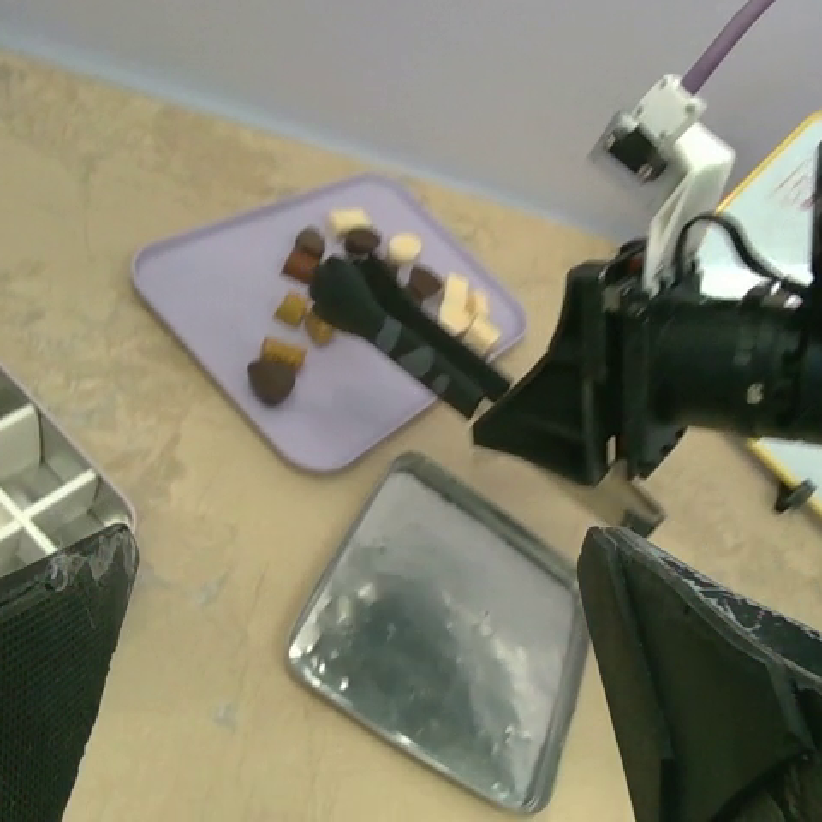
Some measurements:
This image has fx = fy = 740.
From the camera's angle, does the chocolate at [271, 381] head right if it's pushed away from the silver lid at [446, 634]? no
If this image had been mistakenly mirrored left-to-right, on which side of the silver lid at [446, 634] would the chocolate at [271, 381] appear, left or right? right
